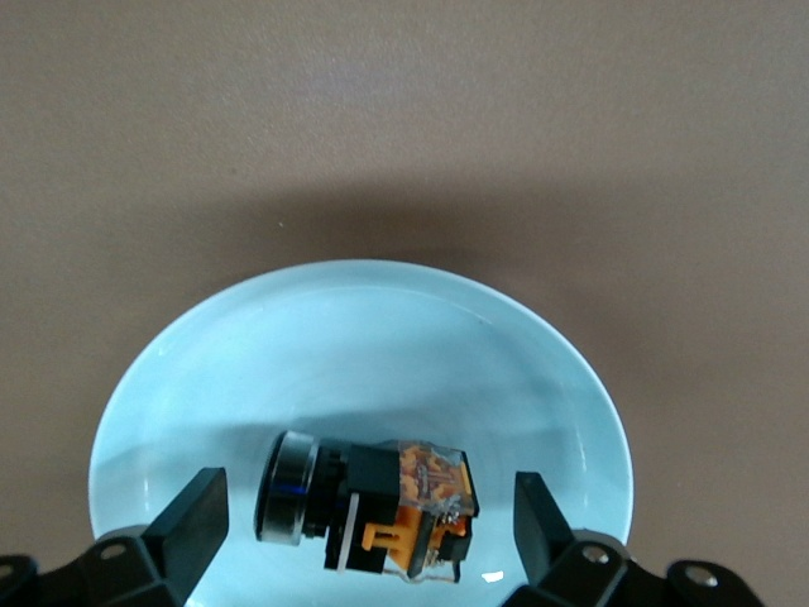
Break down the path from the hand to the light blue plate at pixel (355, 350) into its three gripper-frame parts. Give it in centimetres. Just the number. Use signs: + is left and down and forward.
[0.7, -4.4, 0.7]
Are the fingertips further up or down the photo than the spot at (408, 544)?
up
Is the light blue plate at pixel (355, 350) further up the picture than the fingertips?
yes
